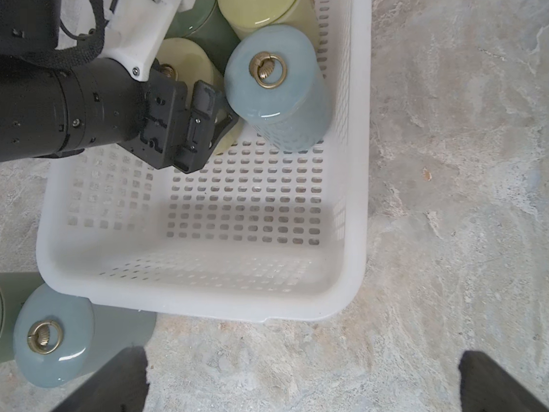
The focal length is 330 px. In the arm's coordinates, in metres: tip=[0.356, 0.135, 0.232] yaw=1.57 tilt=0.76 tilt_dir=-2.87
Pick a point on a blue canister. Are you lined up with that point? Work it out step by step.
Blue canister: pixel (274, 82)
Where the gripper would land if it went straight down: (363, 299)
Offset right in the picture ~ -0.053 m
Offset up in the picture ~ 0.155 m
Picture right, in the arm's axes = (cos(yaw), sin(yaw)) = (cos(1.57), sin(1.57)) = (0.001, 1.000)
Picture up, in the arm's axes = (-sin(yaw), cos(yaw)) = (-1.000, 0.001)
Move = offset right * picture right + offset up * picture up = -0.053 * (0.001, 1.000) + 0.155 * (-1.000, 0.001) = (-0.155, -0.053) m
Goal = tip + move = (0.356, 0.135) + (-0.155, -0.053) = (0.201, 0.082) m
Distance to move = sqrt((-0.155)**2 + (-0.053)**2) = 0.164 m
Lined up (within 0.02 m)? 0.164 >= 0.02, so no
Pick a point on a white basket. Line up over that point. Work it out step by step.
White basket: pixel (239, 239)
Where the gripper would land if it went straight down: (363, 299)
Offset right in the picture ~ -0.124 m
Offset up in the picture ~ 0.053 m
Picture right, in the arm's axes = (cos(yaw), sin(yaw)) = (cos(1.57), sin(1.57)) = (0.001, 1.000)
Picture up, in the arm's axes = (-sin(yaw), cos(yaw)) = (-1.000, 0.001)
Move = offset right * picture right + offset up * picture up = -0.124 * (0.001, 1.000) + 0.053 * (-1.000, 0.001) = (-0.053, -0.124) m
Goal = tip + move = (0.356, 0.135) + (-0.053, -0.124) = (0.303, 0.011) m
Distance to move = sqrt((-0.053)**2 + (-0.124)**2) = 0.135 m
Lined up before moving (within 0.02 m)? 0.135 >= 0.02, so no
